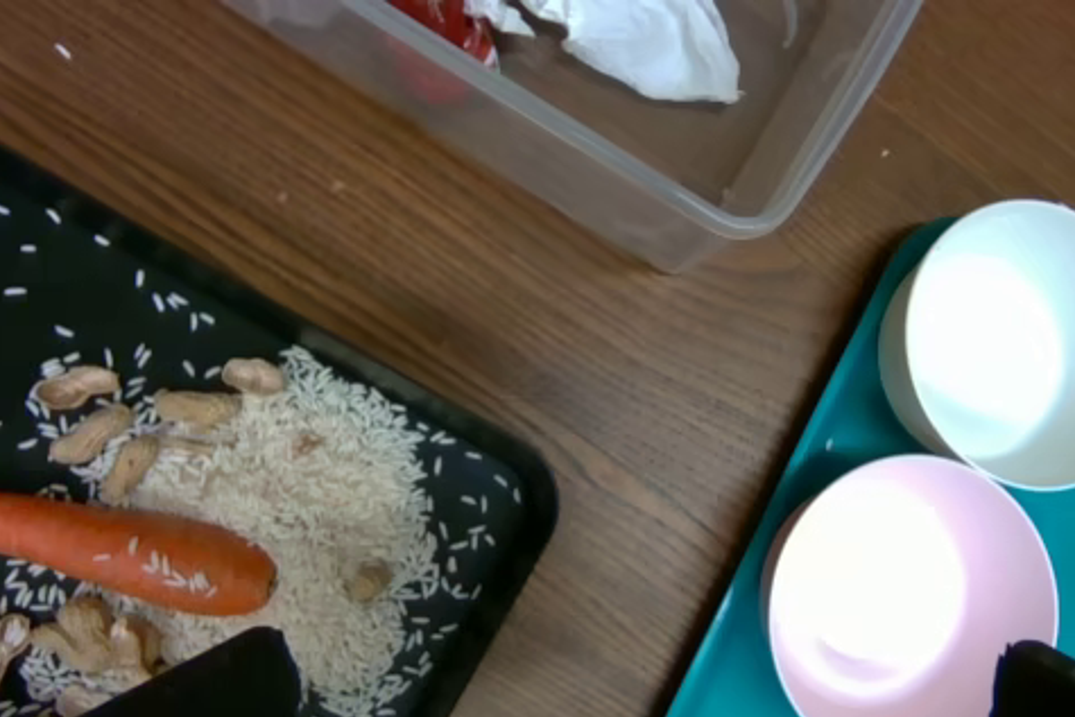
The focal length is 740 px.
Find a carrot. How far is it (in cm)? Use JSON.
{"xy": [73, 539], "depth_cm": 25.0}
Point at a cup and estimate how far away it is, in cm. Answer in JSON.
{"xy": [1019, 358], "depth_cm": 34.6}
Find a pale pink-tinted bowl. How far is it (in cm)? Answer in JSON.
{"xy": [908, 584], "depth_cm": 32.4}
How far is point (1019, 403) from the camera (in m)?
0.34
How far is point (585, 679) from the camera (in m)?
0.30
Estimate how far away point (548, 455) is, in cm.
30.6
